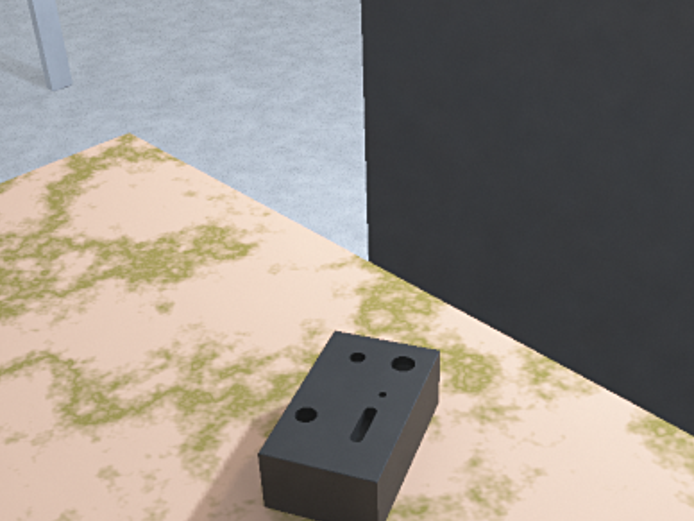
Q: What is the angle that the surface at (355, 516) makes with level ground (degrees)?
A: 90 degrees
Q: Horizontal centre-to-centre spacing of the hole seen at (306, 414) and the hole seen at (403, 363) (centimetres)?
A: 7.6 cm
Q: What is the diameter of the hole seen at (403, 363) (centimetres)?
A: 1.6 cm
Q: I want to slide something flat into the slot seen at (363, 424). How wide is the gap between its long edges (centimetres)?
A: 0.8 cm
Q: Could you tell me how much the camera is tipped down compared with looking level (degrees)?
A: 32 degrees
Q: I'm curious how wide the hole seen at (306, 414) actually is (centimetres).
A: 1.4 cm
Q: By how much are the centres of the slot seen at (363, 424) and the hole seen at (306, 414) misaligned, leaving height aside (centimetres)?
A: 3.6 cm
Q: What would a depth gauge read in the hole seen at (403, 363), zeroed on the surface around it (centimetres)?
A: 0.6 cm
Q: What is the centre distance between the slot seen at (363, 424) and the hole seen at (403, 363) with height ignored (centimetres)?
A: 6.2 cm
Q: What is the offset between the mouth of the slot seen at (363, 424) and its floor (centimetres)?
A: 1.0 cm
